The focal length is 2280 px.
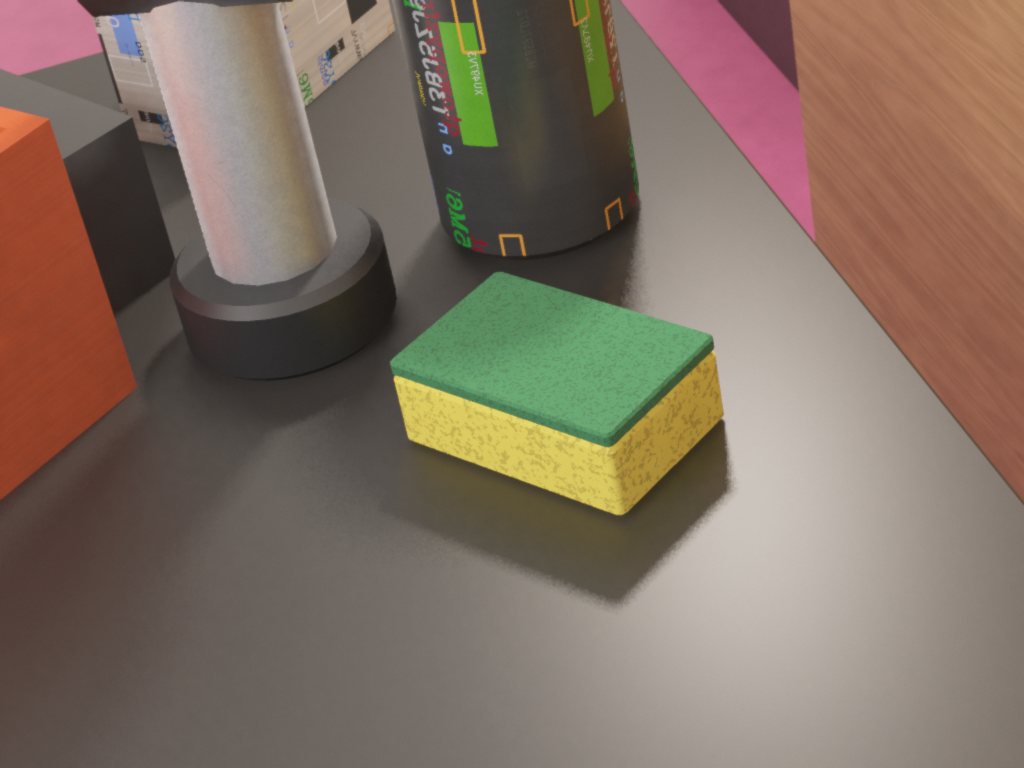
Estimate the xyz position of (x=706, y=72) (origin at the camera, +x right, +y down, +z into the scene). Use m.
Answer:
(0.201, -0.323, 2.357)

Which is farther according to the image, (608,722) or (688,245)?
(688,245)

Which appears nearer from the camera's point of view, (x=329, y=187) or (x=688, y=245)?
(x=688, y=245)

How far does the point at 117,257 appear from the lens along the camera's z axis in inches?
36.27

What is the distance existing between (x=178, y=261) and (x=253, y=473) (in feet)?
0.349

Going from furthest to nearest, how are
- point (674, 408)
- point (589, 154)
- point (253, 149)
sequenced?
1. point (589, 154)
2. point (253, 149)
3. point (674, 408)

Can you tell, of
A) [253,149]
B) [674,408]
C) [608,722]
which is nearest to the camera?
[608,722]

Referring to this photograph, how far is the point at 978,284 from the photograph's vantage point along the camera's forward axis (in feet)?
3.548

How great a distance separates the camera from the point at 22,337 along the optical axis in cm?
82.7

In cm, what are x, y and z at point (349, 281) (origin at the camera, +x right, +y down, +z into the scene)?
(-6.1, -3.9, 85.6)

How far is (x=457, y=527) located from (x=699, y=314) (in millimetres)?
141

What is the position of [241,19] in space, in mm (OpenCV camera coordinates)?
(-95, -128, 800)

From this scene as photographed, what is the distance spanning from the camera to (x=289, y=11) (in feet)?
3.342

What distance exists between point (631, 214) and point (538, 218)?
5.1cm

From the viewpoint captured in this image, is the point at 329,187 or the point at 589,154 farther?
the point at 329,187

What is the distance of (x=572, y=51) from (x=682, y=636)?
249 millimetres

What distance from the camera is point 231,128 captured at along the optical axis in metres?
0.821

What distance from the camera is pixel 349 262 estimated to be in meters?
0.862

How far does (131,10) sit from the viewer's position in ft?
2.621

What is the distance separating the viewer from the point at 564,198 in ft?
2.908

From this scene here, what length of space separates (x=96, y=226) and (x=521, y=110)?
0.181m

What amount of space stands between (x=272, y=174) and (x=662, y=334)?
0.159 metres

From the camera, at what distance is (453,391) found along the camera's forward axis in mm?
787
